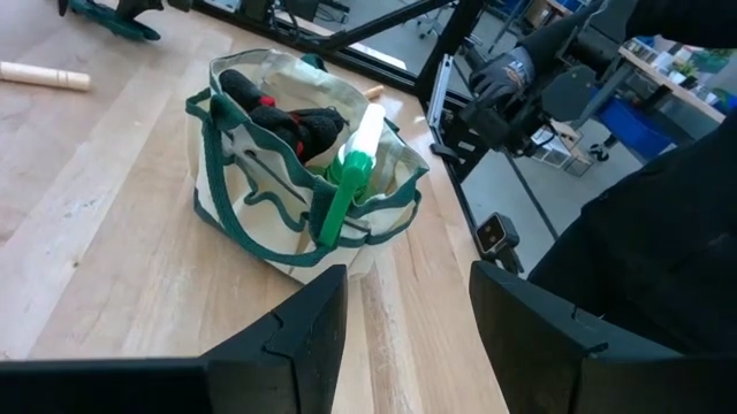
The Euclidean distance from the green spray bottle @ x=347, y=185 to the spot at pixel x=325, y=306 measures 14.0 cm.
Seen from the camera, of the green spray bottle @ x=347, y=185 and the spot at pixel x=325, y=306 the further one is the green spray bottle @ x=347, y=185.
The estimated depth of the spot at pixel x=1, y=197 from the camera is 28.7 cm.
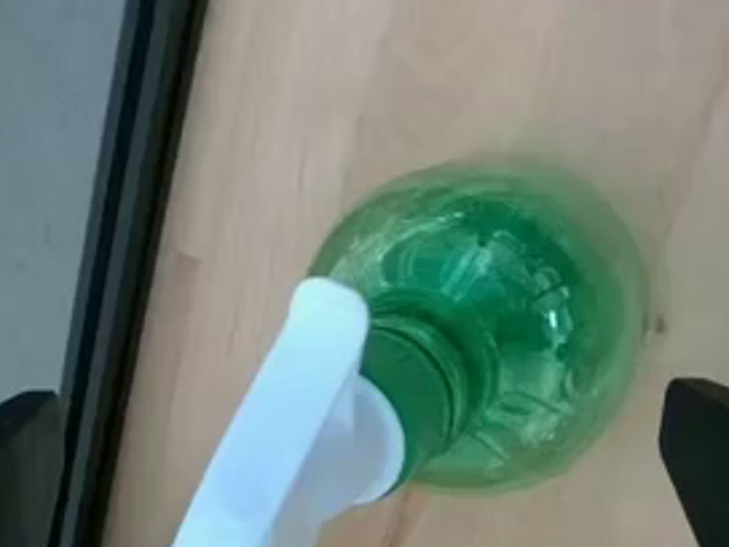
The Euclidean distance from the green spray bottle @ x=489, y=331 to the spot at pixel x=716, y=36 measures 10.2 cm.
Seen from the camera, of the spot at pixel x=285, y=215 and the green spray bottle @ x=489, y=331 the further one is the spot at pixel x=285, y=215.
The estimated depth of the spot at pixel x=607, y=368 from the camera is 22.1 cm.
